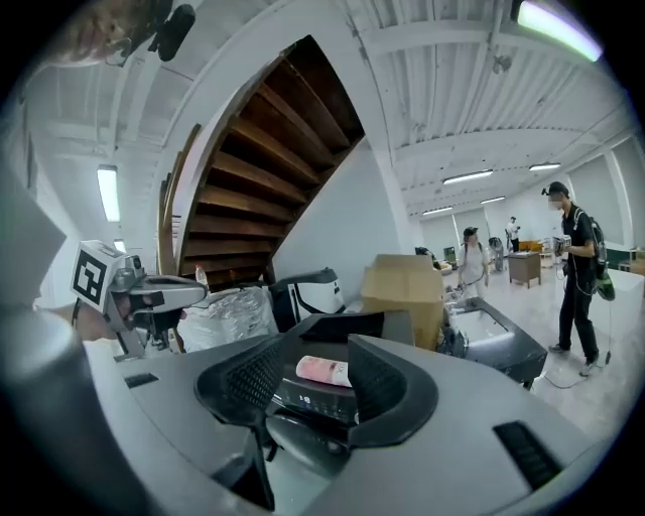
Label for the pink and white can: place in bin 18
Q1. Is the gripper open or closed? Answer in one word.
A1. Open

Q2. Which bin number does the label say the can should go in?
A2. Bin 18

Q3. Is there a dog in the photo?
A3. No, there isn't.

Q4. camera to the point located at (324, 371) distance pls
I need it in meters.
A4. 0.33 m

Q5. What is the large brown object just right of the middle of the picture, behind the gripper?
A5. A cardboard box

